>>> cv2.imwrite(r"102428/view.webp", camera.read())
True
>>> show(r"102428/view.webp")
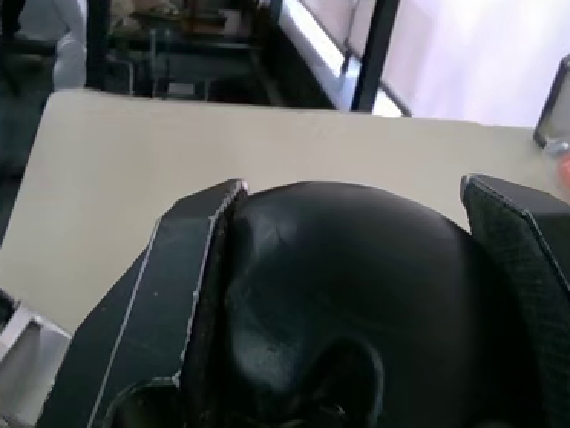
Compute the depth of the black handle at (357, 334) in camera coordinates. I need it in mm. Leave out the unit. 66
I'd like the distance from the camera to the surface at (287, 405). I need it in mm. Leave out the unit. 65
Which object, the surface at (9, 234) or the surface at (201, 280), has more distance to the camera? surface at (9, 234)
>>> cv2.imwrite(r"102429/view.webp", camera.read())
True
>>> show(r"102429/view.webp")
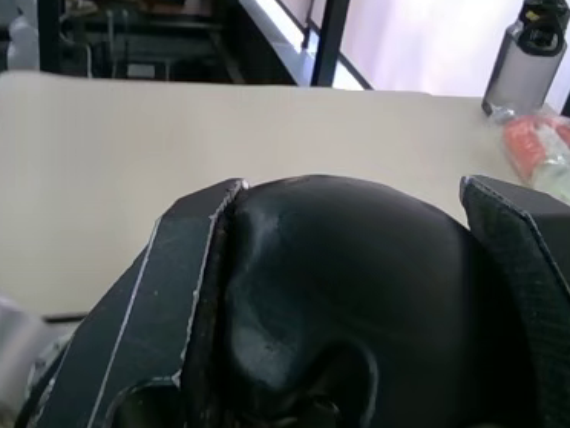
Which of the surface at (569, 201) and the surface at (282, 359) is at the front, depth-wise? surface at (282, 359)
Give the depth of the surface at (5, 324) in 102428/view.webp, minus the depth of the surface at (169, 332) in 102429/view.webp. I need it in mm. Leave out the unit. 241
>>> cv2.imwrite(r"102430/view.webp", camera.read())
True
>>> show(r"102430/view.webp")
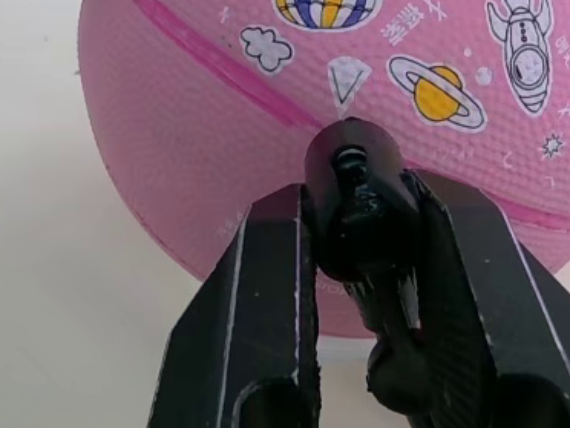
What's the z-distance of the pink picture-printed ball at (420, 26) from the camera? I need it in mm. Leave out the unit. 111
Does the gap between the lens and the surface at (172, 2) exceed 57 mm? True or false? True
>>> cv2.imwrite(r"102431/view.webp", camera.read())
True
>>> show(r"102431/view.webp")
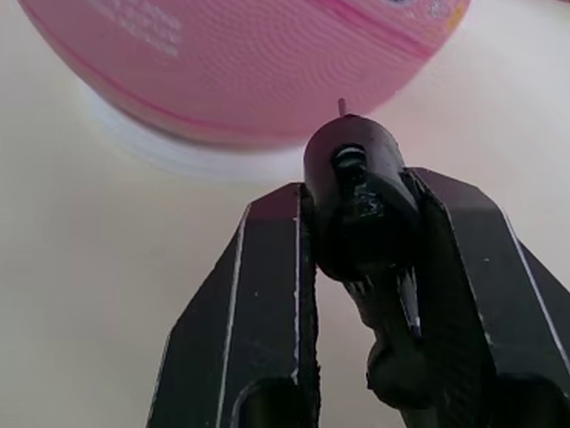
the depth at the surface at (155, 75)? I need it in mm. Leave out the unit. 165
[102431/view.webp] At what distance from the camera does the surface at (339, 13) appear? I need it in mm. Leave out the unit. 157
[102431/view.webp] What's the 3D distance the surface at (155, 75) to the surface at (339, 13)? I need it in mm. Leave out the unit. 54
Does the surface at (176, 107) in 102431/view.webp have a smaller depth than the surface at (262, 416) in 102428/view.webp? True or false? False
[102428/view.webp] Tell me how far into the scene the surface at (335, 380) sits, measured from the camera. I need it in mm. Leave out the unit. 65
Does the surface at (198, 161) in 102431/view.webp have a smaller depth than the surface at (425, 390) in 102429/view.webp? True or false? False
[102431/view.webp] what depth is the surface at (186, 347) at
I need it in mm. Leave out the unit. 65
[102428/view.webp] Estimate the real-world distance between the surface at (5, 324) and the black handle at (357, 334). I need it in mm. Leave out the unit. 283
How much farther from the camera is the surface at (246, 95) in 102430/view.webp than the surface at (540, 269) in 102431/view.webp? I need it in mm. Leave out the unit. 48
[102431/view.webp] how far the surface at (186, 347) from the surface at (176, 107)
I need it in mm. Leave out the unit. 119
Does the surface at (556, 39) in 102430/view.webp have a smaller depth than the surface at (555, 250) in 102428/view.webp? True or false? False
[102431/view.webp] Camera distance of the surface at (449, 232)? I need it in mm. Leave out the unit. 76
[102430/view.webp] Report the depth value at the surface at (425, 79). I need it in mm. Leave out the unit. 110
